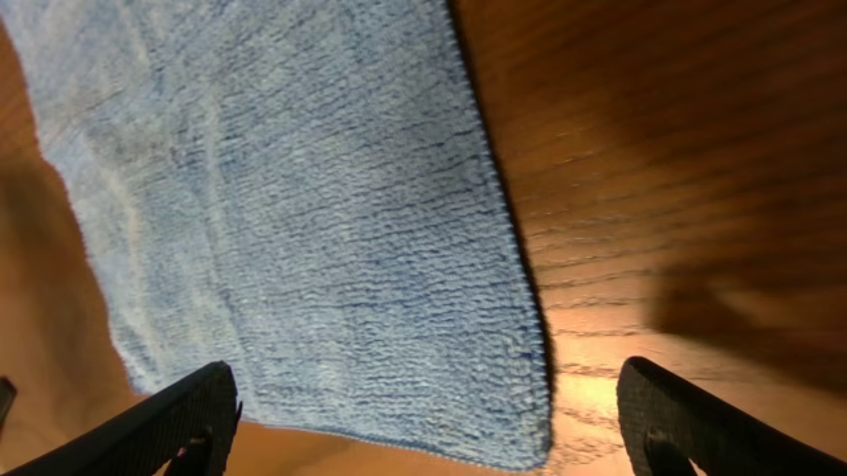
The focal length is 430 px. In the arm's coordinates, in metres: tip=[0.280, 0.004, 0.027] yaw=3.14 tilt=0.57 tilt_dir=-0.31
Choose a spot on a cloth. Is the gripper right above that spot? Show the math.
Cloth: pixel (262, 136)
Where the gripper would land: (489, 325)
Offset right in the picture: about -0.094 m
Offset up in the picture: about 0.052 m
Picture right, in the arm's axes = (cos(yaw), sin(yaw)) = (cos(3.14), sin(3.14)) = (-1.000, 0.002)
Picture up, in the arm's axes = (-sin(yaw), cos(yaw)) = (-0.002, -1.000)
Move = offset right * picture right + offset up * picture up = -0.094 * (-1.000, 0.002) + 0.052 * (-0.002, -1.000) = (0.094, -0.052) m
Target = tip + move = (0.280, 0.004) + (0.094, -0.052) = (0.374, -0.048) m
Length of the move = sqrt(0.094^2 + (-0.052)^2) = 0.107 m
Lined up (within 0.02 m)? 0.107 >= 0.02, so no
